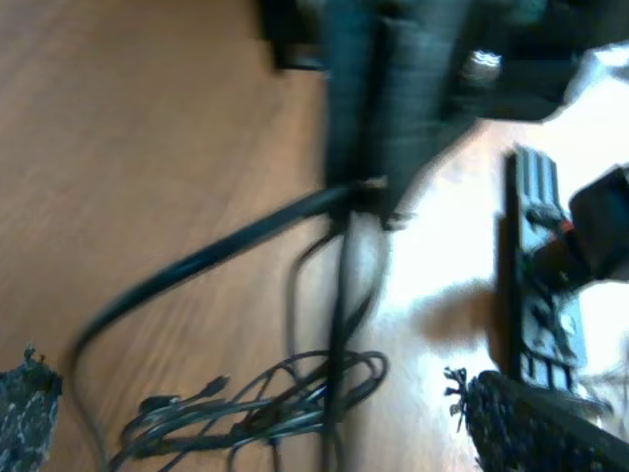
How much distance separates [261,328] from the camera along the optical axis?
41.0cm

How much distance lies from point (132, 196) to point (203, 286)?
0.412 feet

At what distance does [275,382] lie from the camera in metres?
0.39

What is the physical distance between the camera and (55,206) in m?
0.41

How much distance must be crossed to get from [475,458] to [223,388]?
0.773 feet

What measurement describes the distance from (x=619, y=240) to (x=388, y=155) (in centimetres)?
38.6

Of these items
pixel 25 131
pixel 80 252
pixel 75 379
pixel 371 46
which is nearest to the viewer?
pixel 371 46

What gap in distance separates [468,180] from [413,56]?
0.53 metres

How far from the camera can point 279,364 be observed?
1.307 ft

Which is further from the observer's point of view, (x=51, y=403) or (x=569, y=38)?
(x=569, y=38)

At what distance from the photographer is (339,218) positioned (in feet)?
0.28

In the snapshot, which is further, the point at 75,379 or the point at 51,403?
the point at 75,379

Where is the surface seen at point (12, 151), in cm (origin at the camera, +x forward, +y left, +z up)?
(42.8, 32.1, 9.0)

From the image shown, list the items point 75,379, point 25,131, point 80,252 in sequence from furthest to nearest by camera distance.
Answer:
point 25,131 > point 80,252 > point 75,379

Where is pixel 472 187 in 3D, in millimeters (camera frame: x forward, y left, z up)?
(576, -200, 62)

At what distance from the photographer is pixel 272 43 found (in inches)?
6.01

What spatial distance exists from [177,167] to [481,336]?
14.73 inches

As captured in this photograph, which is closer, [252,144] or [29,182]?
[29,182]

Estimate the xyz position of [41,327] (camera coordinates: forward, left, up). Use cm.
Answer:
(35.5, 23.8, -8.0)

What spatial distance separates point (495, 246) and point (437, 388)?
0.20 m

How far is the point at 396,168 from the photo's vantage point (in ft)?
0.27

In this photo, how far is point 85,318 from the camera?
1.211 ft

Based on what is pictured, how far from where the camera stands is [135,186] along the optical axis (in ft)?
1.47
